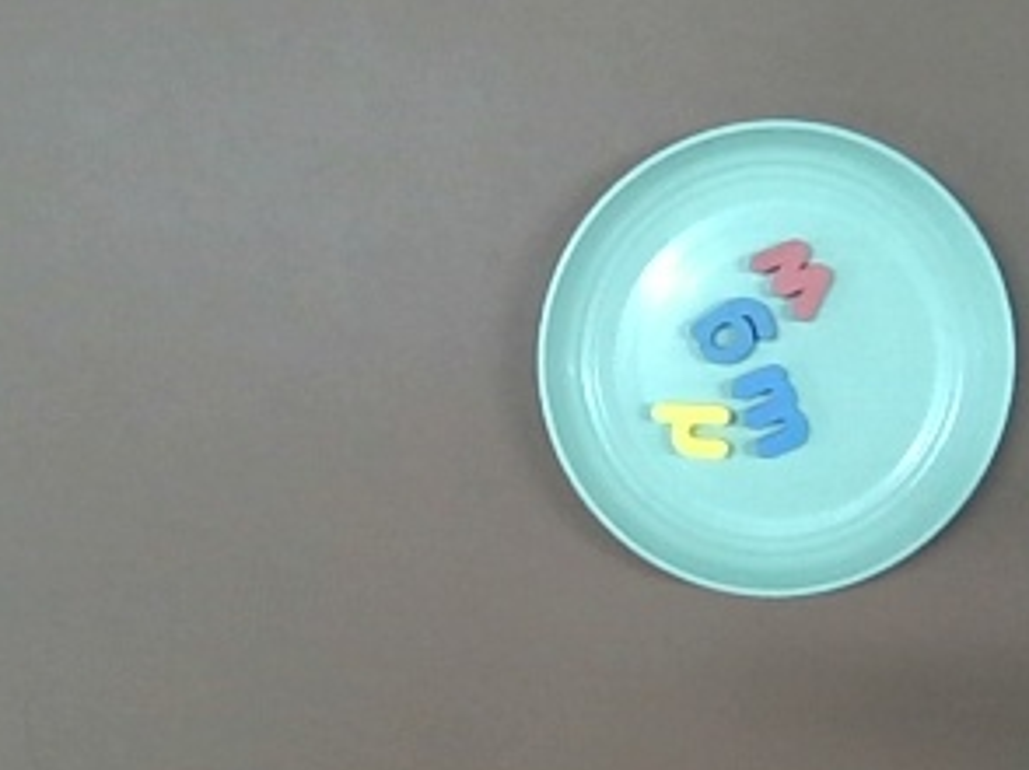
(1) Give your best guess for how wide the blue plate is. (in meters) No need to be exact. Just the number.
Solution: 0.20
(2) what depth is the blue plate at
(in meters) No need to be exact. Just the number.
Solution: 0.59
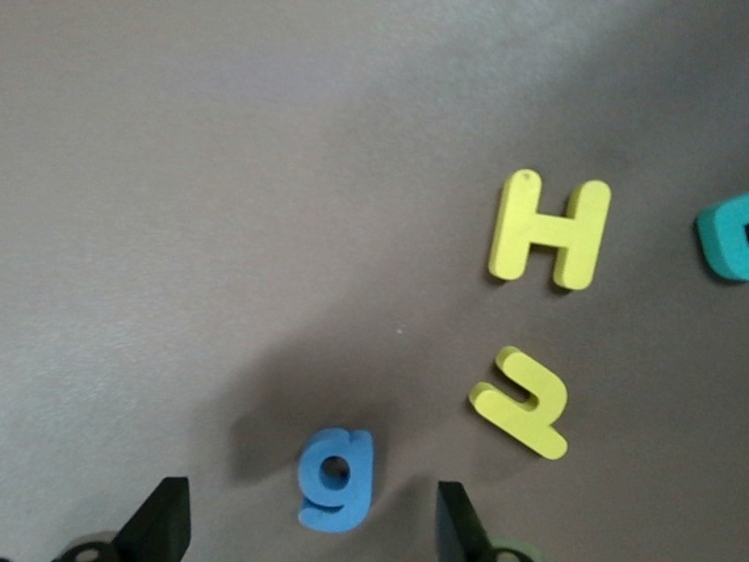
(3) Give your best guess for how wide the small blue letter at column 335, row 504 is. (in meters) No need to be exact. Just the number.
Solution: 0.02
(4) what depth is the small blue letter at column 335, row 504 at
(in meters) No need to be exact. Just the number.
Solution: 0.16
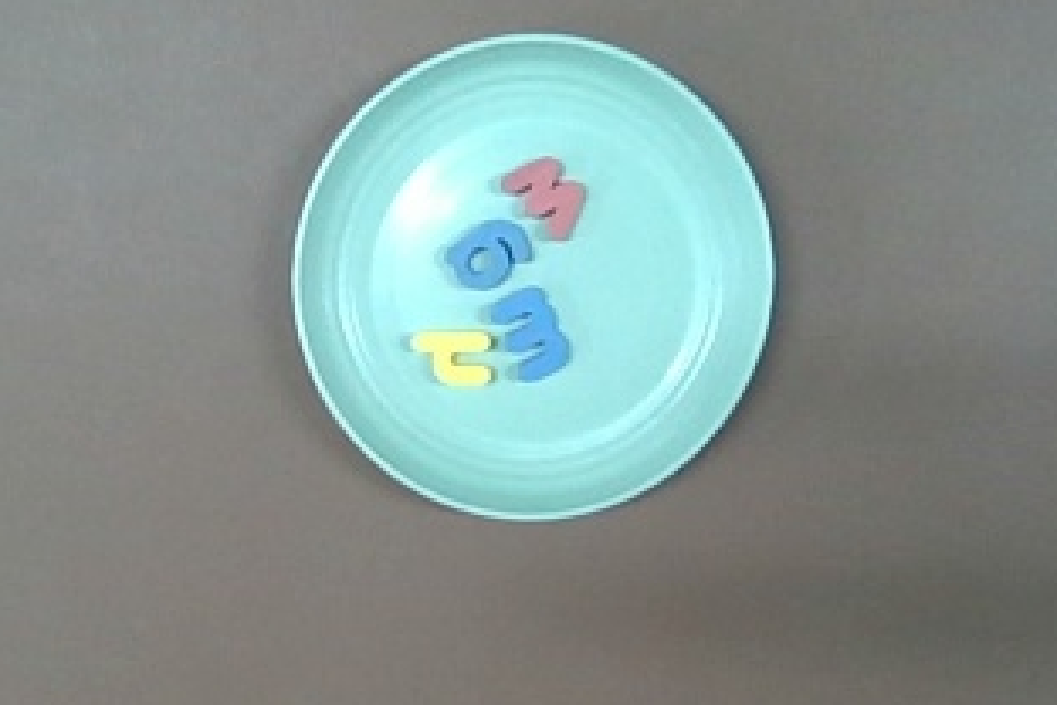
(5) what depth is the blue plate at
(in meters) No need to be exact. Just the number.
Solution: 0.56
